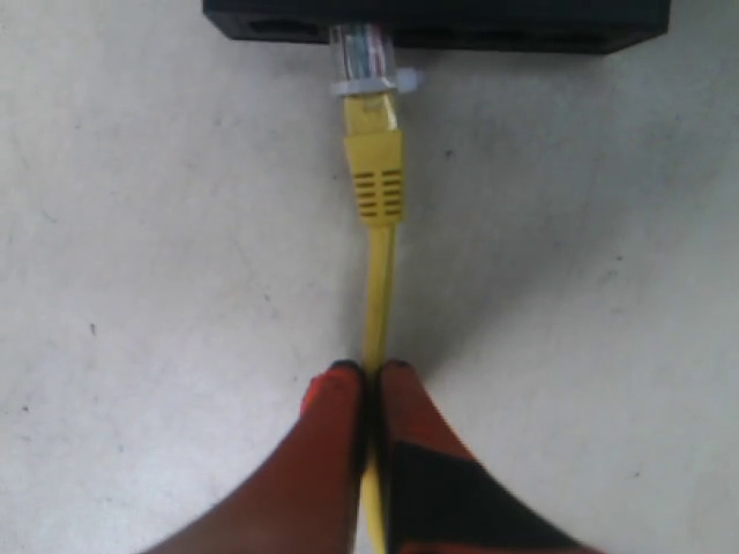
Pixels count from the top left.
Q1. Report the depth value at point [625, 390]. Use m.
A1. 0.135 m

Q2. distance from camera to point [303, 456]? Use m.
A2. 0.079 m

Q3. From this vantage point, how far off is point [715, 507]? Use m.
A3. 0.141 m

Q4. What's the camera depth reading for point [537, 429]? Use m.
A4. 0.135 m

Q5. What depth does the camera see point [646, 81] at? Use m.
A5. 0.124 m

